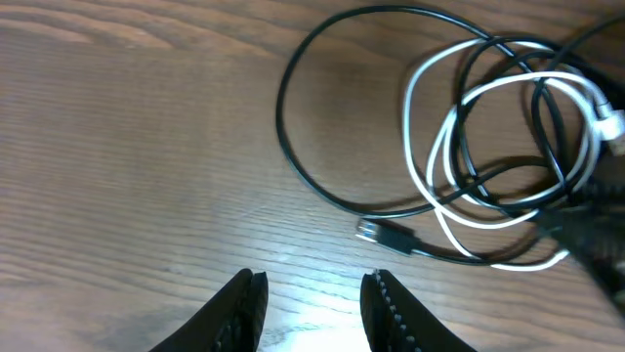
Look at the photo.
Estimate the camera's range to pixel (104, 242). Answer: Pixel (104, 242) has a depth from the camera of 0.235 m.
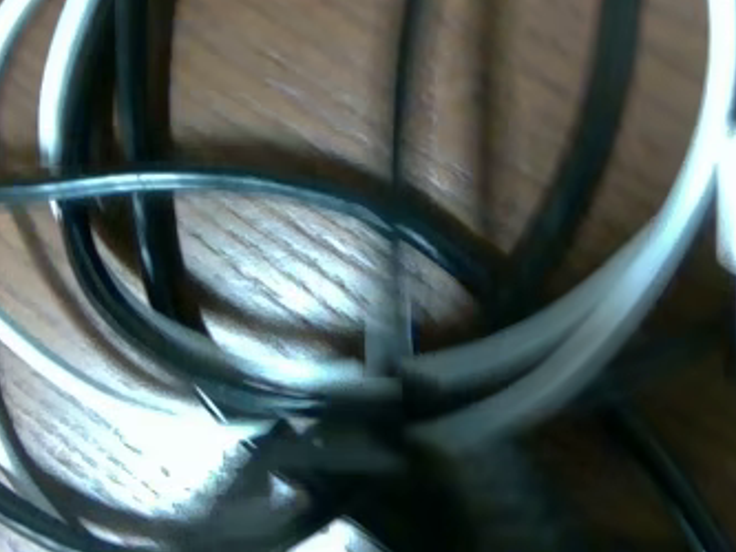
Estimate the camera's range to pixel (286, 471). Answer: Pixel (286, 471) has a depth from the camera of 0.086 m.
